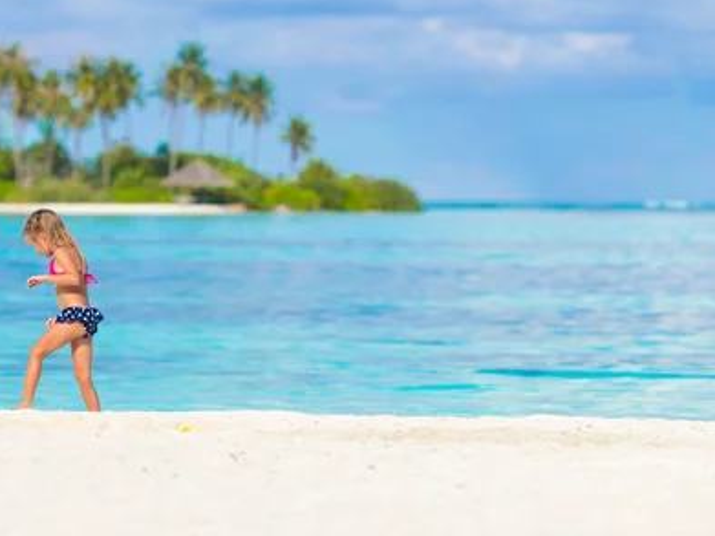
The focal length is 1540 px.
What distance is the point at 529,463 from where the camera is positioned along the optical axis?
9017mm

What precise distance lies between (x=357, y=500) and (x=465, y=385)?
10.9 m

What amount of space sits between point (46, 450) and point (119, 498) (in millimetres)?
1503

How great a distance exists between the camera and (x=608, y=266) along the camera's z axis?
172 ft

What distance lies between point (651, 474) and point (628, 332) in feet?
59.4

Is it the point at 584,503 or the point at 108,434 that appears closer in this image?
the point at 584,503

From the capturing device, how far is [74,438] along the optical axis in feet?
32.1

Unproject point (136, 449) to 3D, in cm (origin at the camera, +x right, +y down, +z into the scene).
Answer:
(-135, 110, 935)

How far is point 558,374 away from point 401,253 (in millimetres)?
43413

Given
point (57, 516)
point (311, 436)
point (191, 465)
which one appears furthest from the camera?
point (311, 436)

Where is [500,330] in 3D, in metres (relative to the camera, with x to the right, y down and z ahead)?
(2.46, 1.08, 26.87)

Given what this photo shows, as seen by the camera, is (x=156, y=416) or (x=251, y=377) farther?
(x=251, y=377)

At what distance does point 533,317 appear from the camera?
2986cm

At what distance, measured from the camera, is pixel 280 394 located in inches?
704

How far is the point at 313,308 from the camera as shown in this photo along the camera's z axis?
104ft

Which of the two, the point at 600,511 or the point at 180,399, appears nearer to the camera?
the point at 600,511

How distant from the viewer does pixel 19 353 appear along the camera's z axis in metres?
22.1

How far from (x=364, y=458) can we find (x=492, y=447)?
3.19 feet

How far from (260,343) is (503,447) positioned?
14.8 meters

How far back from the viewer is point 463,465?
29.2 feet

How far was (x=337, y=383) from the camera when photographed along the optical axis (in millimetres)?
18955

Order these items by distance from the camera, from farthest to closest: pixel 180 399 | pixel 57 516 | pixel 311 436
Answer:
pixel 180 399 > pixel 311 436 > pixel 57 516

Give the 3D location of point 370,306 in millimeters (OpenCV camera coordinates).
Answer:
(267, 806, 32461)
